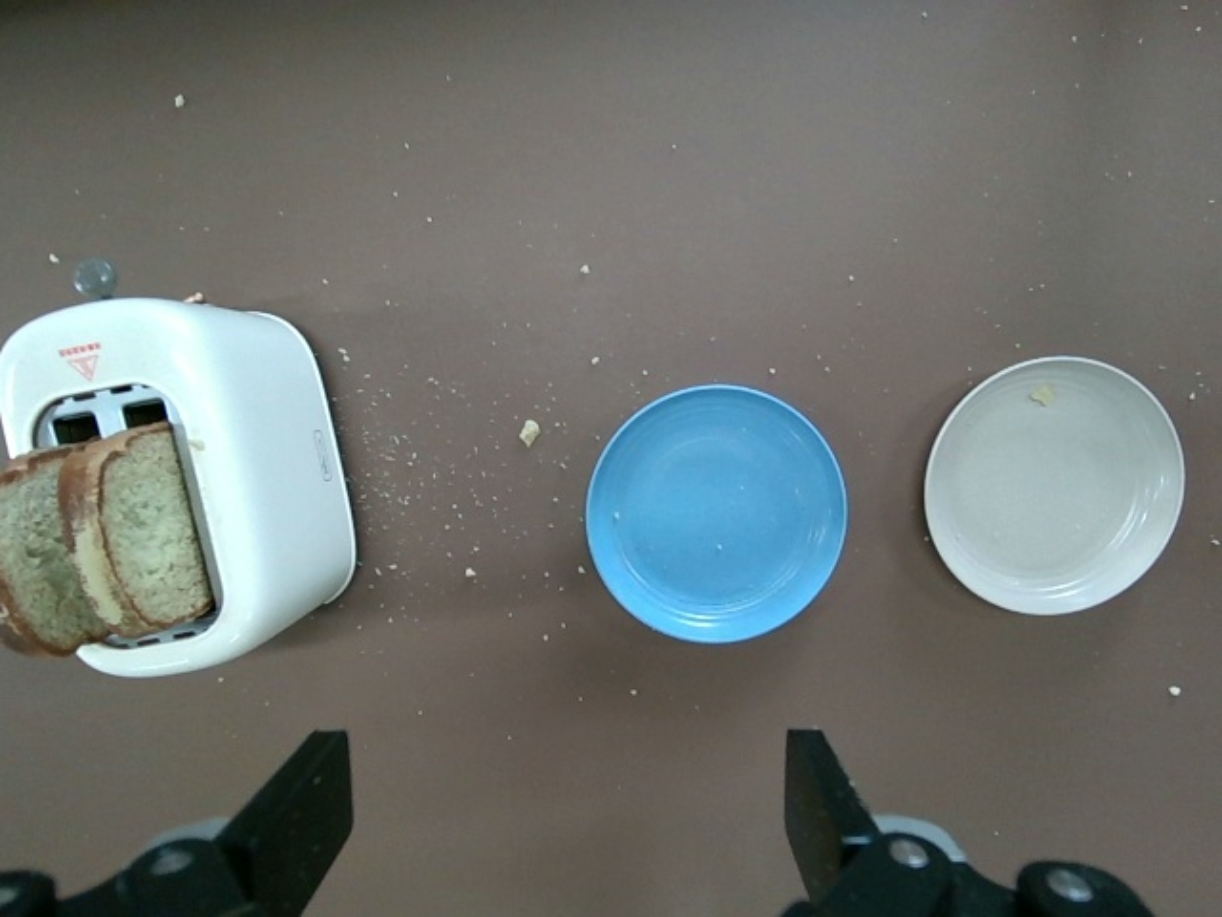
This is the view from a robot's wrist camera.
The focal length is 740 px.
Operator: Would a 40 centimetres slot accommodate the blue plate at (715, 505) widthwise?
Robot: Yes
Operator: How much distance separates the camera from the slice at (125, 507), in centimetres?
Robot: Roughly 37 centimetres from the viewpoint.
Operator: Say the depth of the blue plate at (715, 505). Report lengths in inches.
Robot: That's 23 inches.
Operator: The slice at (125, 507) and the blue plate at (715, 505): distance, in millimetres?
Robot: Close to 384 millimetres.
